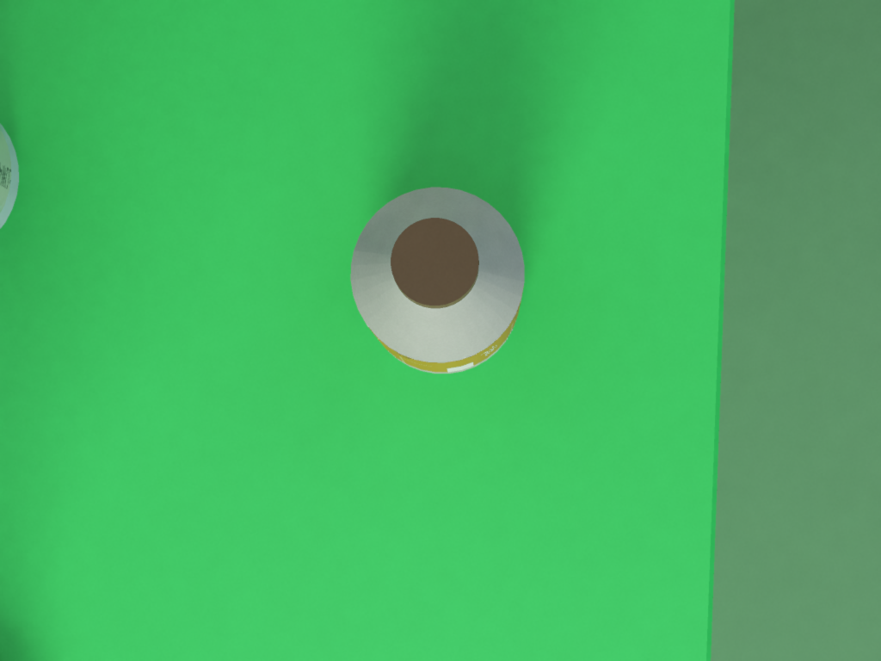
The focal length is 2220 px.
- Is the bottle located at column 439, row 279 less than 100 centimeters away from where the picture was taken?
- yep
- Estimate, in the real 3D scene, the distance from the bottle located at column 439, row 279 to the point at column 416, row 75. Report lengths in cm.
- 17.7 centimeters
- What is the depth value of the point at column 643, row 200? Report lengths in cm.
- 90.1 centimeters
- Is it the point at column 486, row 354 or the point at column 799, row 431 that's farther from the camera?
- the point at column 799, row 431
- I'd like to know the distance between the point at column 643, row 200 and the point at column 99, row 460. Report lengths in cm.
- 24.4 centimeters
